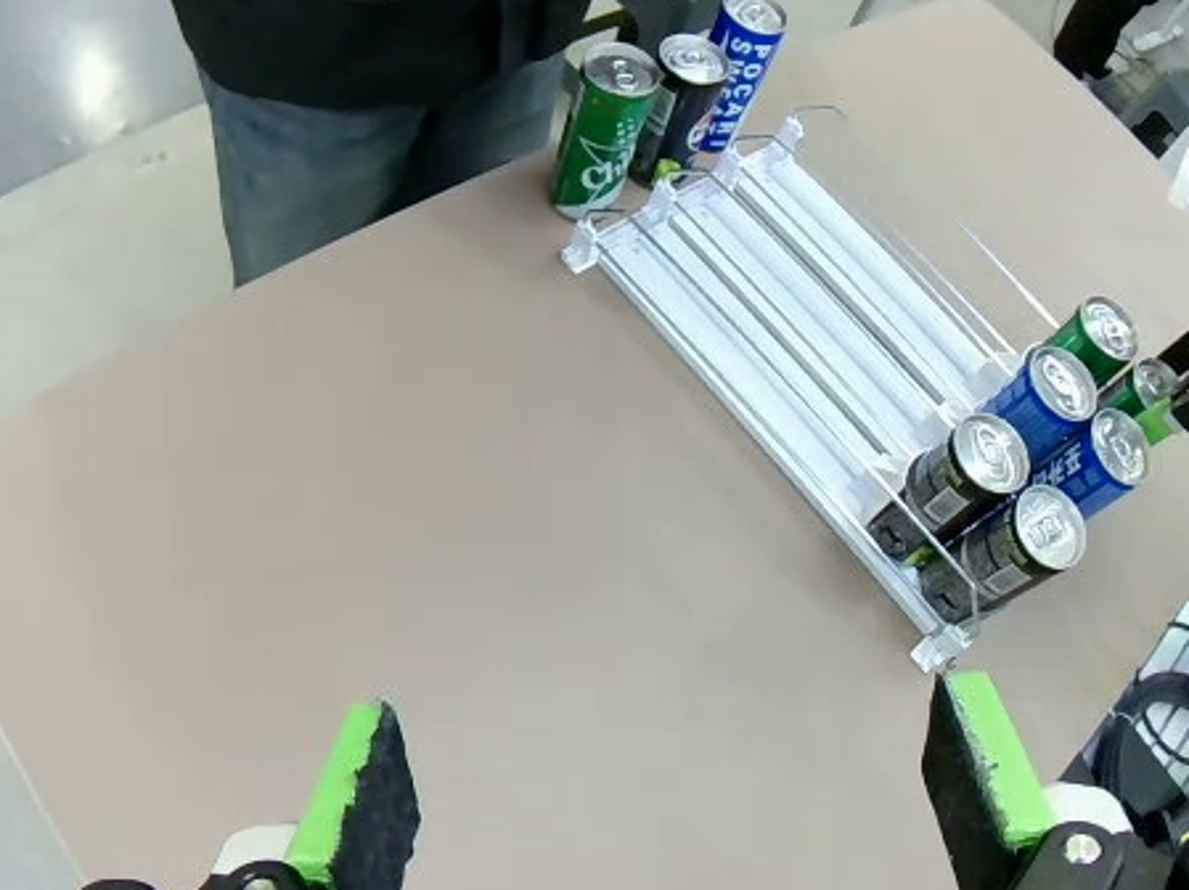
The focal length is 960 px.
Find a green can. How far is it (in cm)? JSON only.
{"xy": [623, 75], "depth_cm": 59.2}
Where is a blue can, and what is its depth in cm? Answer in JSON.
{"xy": [750, 19], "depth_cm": 64.5}
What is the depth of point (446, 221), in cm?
66.3
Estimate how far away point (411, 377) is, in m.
0.603
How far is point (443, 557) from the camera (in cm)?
55.5
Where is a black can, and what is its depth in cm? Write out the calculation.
Location: (981, 464)
Opposite edges: (922, 454), (972, 520)
Size in pixels = √((972 − 922)² + (520 − 454)²) = 83 px
True size ≈ 4.9 cm
Depth = focal length × true size ÷ size in pixels = 960 × 4.9 ÷ 83 = 56.7 cm
